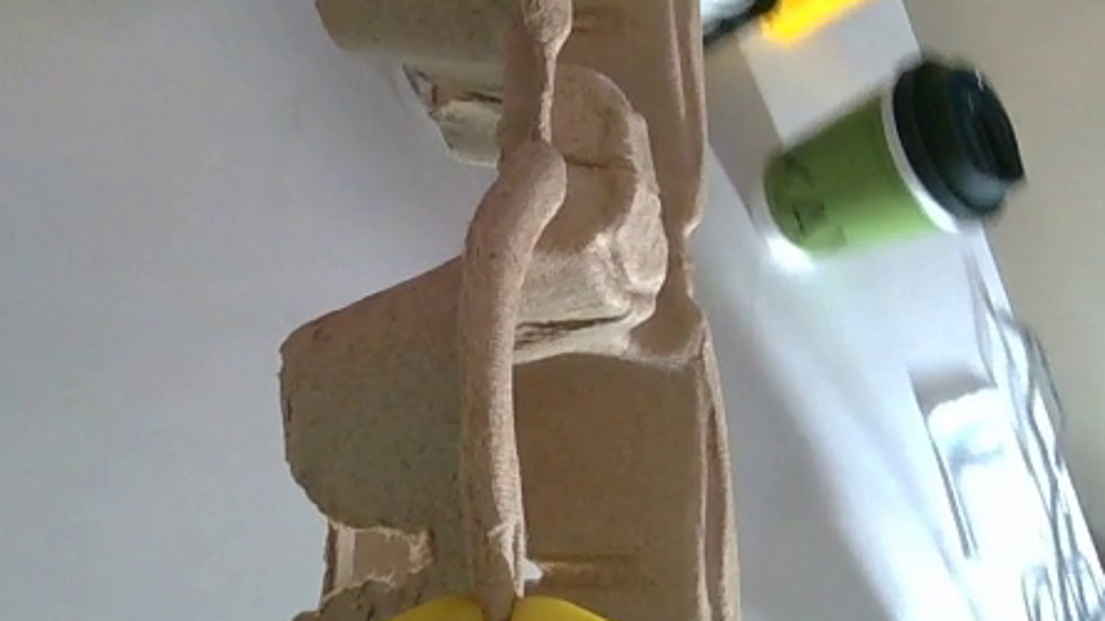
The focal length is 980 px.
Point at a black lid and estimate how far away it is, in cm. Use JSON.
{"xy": [959, 140], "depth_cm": 46.1}
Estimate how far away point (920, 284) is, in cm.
64.0
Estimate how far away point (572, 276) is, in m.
0.13
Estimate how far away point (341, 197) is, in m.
0.39
